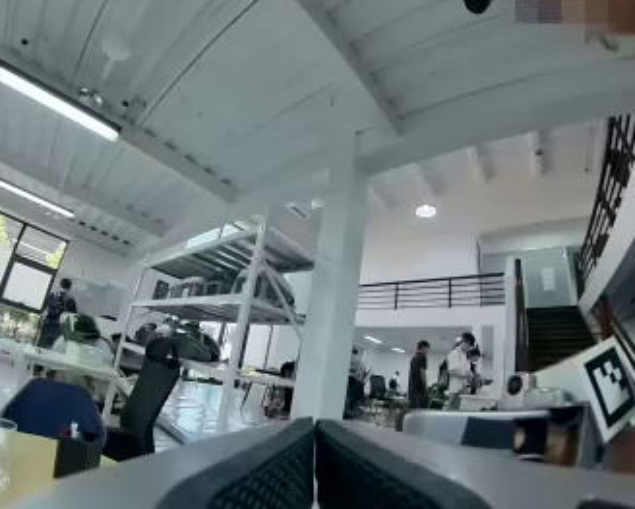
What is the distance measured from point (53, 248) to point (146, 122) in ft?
14.690

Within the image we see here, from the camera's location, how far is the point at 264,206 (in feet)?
9.983

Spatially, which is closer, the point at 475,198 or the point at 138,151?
the point at 138,151

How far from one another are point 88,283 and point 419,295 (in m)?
7.845

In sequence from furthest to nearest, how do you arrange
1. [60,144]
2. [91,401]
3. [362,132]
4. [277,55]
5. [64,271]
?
[64,271] > [60,144] > [362,132] > [277,55] > [91,401]

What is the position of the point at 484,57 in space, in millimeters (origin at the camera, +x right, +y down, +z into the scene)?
(1052, -1264, 1534)

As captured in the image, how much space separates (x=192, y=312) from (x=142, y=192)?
228.2 centimetres

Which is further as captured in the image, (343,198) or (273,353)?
(273,353)

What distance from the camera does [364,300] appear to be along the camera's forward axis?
331.47 inches

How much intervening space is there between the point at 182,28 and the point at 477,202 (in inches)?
322.01

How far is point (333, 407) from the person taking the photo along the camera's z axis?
164.8 centimetres

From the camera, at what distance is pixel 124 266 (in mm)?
5474

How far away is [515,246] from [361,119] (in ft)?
25.232

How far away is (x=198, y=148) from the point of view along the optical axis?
2785 mm

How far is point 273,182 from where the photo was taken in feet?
9.651

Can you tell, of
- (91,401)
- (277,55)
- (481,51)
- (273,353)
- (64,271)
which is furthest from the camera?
(273,353)

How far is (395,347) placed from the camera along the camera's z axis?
810.8 cm

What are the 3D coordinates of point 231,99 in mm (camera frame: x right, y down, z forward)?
(-689, -1264, 2188)

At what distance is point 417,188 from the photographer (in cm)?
785.3

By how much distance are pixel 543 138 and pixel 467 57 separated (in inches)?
237.37

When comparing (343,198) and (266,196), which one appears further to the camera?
(266,196)

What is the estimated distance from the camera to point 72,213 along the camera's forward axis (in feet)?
12.176

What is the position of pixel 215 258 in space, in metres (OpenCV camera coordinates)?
(-0.869, 0.027, 2.420)
